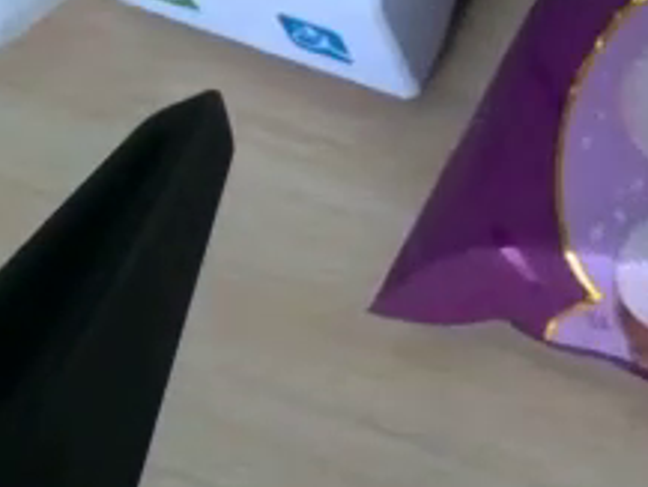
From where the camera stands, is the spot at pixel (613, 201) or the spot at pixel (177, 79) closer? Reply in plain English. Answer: The nearer to the camera, of the spot at pixel (613, 201) and the spot at pixel (177, 79), is the spot at pixel (613, 201).
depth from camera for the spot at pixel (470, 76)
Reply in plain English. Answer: The spot at pixel (470, 76) appears at a camera distance of 260mm.
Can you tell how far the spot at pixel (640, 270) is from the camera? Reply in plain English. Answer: In camera coordinates, the spot at pixel (640, 270) has a depth of 183mm.
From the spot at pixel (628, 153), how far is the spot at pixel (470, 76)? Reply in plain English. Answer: The spot at pixel (628, 153) and the spot at pixel (470, 76) sit about 83mm from each other.
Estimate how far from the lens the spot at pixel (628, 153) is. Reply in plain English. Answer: Looking through the camera, the spot at pixel (628, 153) is about 184mm away.
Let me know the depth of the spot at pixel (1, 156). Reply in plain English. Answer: From the viewpoint of this photo, the spot at pixel (1, 156) is 298mm away.
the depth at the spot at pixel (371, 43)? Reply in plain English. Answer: From where the picture was taken, the spot at pixel (371, 43) is about 233mm away.
